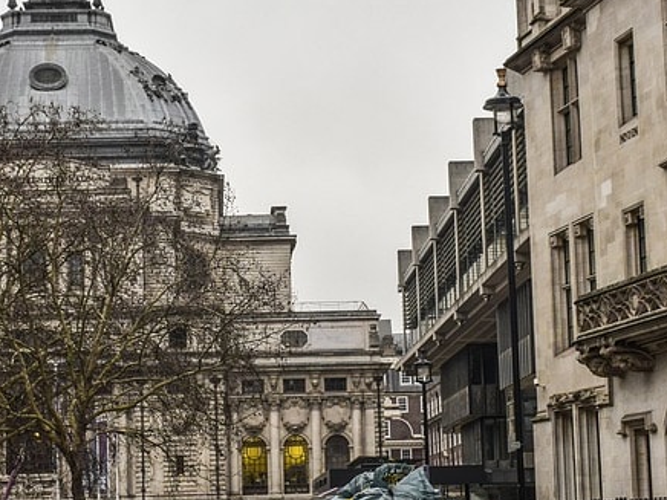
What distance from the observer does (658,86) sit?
34318 mm

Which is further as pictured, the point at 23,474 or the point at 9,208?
the point at 23,474

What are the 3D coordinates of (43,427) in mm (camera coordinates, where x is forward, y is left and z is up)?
(50144, 8469, -5188)

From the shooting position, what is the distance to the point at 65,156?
5553cm

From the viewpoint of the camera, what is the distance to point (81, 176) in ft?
184

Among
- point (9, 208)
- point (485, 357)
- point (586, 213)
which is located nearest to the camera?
point (586, 213)

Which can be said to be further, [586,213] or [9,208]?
[9,208]

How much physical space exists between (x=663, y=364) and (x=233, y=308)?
870 inches

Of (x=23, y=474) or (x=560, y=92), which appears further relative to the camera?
(x=23, y=474)

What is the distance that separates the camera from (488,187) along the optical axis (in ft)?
178

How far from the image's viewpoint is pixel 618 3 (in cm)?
3639

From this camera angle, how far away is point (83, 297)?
52.2 m

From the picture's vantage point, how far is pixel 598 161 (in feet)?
122

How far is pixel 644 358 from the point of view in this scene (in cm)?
3364

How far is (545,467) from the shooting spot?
4098cm

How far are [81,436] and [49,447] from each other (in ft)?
40.0

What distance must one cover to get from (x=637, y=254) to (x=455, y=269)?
29.7 metres

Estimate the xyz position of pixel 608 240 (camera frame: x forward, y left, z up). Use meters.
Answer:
(36.67, -5.75, 0.19)

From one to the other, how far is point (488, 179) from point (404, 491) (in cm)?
3625

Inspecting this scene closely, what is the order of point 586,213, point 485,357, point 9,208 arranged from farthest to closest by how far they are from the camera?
point 485,357, point 9,208, point 586,213

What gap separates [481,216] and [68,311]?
1374 cm

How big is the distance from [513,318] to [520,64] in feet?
24.2

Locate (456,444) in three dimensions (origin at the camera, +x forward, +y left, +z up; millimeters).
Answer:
(76292, -5400, -8536)
